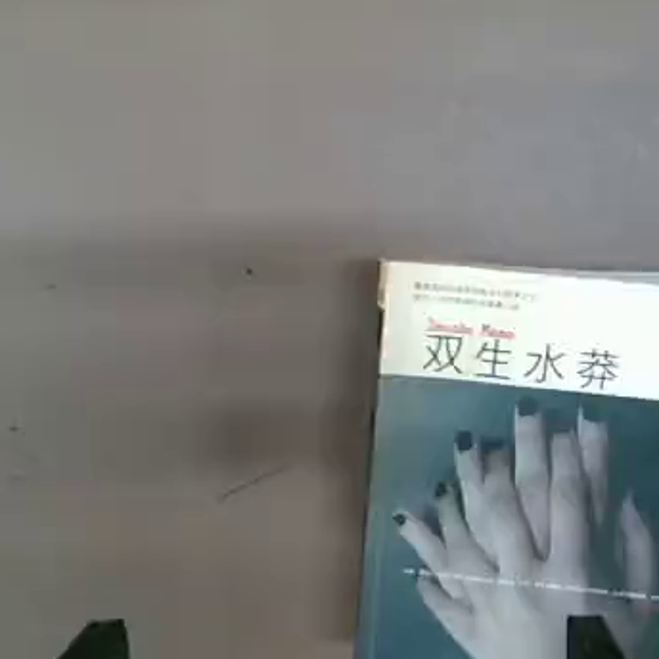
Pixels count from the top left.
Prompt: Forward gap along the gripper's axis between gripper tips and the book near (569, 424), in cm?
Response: 18.0 centimeters

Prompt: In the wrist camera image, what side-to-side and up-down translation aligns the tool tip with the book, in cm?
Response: 8.6 centimeters to the right; 0.6 centimeters up

